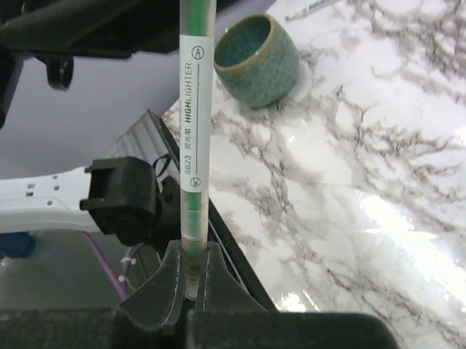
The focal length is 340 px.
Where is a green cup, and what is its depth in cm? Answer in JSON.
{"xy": [256, 57], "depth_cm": 40.0}
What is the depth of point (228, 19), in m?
0.582
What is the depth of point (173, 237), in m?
0.430
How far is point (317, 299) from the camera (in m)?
0.329
